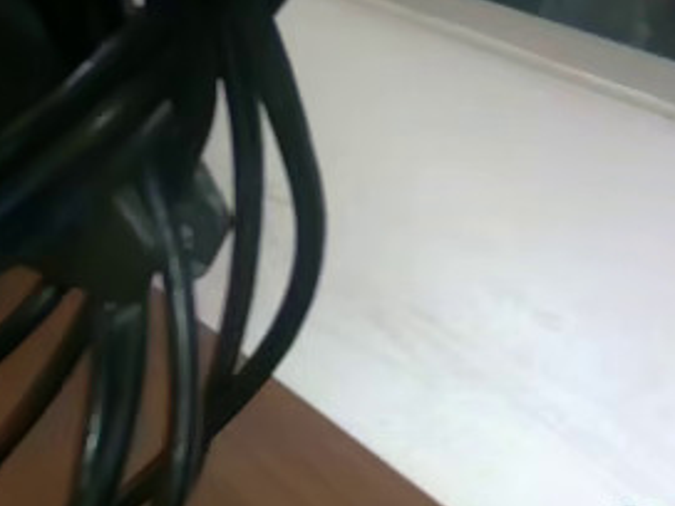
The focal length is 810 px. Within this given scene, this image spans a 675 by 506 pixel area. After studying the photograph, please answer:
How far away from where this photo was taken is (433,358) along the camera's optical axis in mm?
694

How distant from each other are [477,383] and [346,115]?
250 mm

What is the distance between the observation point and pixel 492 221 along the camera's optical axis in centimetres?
64.3

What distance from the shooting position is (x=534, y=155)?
61.4 centimetres

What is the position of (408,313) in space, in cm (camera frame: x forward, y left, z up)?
(70.3, -5.7, -5.2)

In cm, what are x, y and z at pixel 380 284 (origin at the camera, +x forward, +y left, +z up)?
(71.3, -3.5, -2.7)

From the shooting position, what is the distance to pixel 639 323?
0.591 m

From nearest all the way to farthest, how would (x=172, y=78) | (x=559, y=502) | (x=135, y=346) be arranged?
(x=172, y=78), (x=135, y=346), (x=559, y=502)

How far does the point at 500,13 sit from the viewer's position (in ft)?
2.136

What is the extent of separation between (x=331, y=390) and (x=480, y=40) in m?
0.338

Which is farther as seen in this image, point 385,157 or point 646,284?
point 385,157

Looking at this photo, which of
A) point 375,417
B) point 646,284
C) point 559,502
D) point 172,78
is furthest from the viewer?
point 375,417

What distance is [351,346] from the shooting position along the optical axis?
743mm

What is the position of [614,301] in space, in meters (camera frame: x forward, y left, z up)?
(0.597, -0.190, -0.034)

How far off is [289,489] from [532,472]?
0.630 feet

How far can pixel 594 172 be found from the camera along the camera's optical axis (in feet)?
1.940

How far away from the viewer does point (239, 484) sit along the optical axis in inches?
25.68

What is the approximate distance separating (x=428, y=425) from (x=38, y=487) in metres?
0.327

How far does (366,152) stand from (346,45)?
9.2cm

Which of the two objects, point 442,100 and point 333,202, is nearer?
point 442,100

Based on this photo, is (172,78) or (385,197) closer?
(172,78)

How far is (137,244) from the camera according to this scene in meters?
0.128

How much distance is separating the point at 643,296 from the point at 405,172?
204mm
